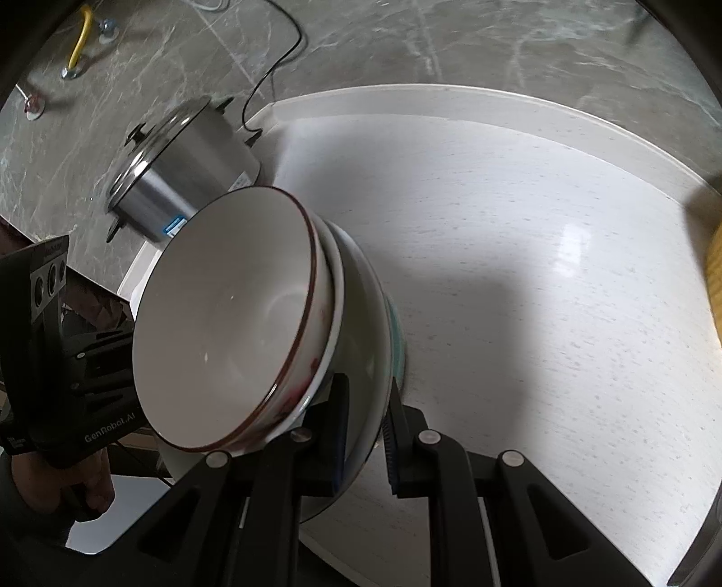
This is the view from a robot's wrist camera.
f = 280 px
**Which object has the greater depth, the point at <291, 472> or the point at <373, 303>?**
the point at <373, 303>

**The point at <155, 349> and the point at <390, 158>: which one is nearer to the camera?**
the point at <155, 349>

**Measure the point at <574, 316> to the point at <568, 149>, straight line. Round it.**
~0.26 m

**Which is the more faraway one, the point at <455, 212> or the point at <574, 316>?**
the point at <455, 212>

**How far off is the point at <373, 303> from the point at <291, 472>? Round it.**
~0.08 m

